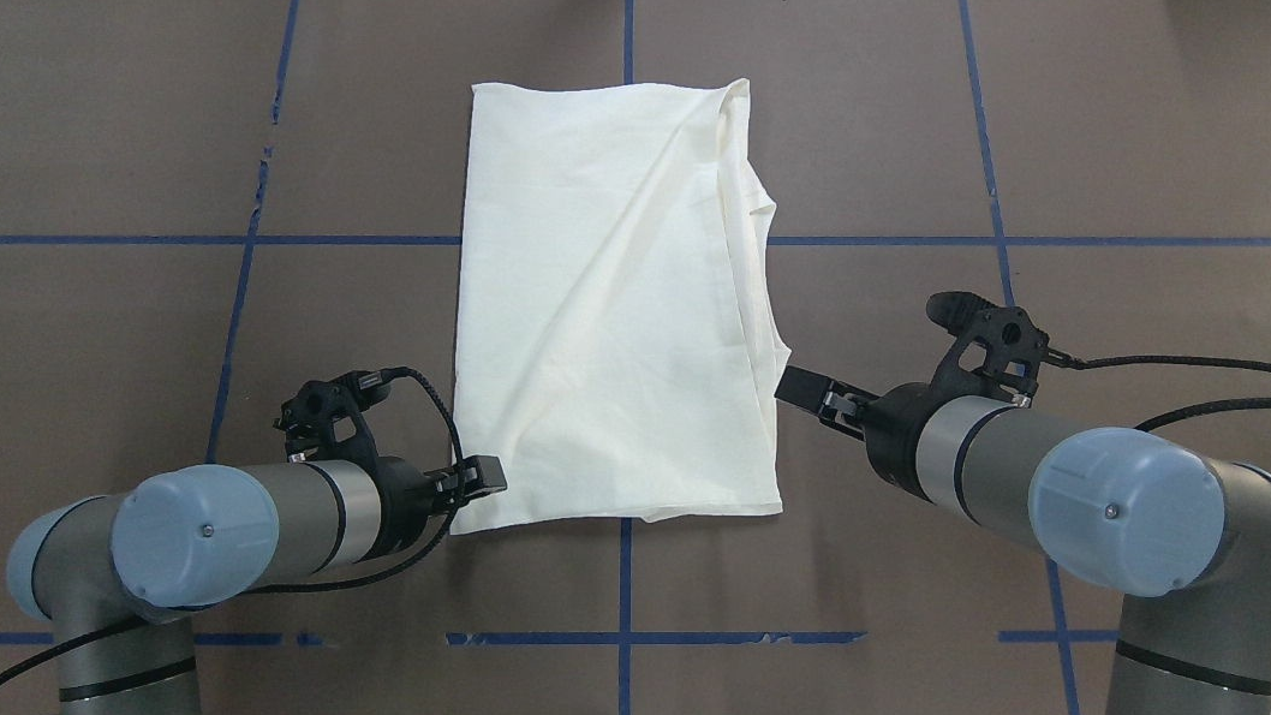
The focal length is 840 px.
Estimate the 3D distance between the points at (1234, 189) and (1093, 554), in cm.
74.3
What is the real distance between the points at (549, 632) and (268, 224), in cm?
52.0
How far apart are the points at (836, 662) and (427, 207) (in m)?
0.61
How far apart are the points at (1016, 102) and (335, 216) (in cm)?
77.8
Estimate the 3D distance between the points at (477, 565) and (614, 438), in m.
0.17
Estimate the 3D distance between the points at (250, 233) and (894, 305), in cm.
68.4
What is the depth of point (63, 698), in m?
0.50
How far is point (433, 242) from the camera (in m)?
0.89
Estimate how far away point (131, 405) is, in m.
0.83
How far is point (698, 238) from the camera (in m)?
0.90
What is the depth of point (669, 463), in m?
0.80
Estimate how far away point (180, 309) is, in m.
0.86
